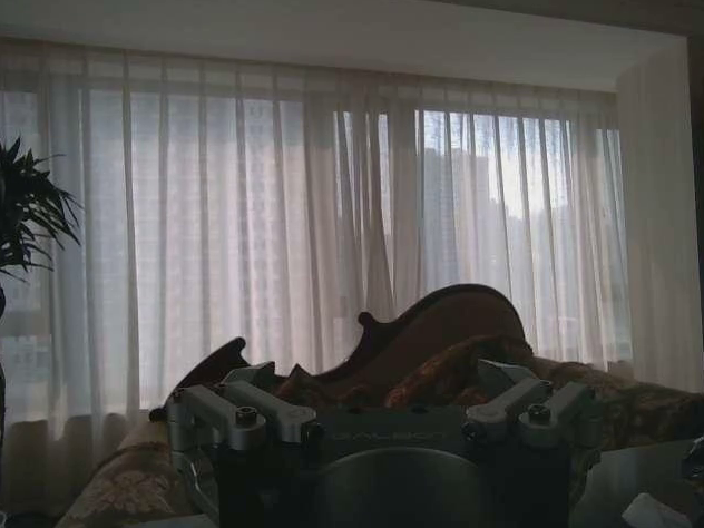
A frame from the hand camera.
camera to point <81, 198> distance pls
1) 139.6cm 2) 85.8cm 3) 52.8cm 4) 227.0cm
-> 4)
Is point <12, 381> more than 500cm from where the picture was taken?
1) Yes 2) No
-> 2)
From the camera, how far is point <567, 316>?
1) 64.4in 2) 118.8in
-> 2)
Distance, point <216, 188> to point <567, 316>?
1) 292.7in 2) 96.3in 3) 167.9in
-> 2)
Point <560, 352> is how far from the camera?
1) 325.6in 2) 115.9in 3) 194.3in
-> 2)
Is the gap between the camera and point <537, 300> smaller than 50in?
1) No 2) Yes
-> 1)
